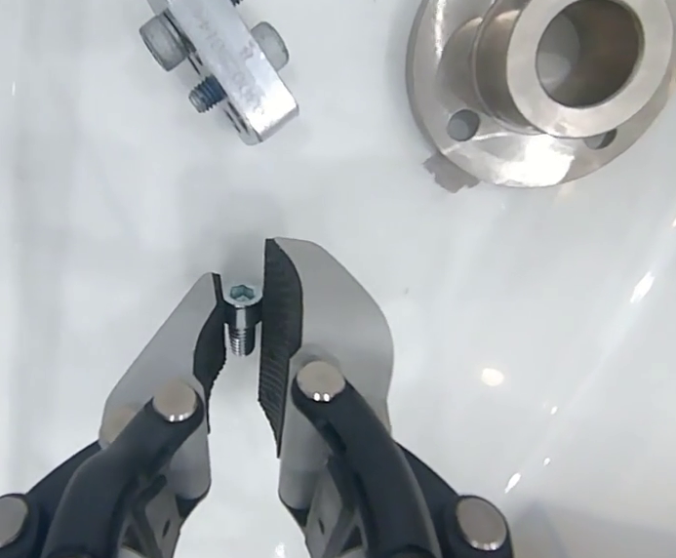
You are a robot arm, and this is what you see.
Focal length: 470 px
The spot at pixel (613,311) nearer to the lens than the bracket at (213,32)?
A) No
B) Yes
A
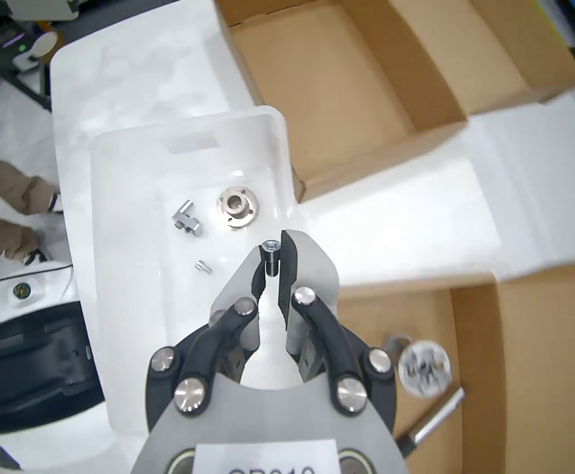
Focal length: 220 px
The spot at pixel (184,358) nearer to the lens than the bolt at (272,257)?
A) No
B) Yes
B
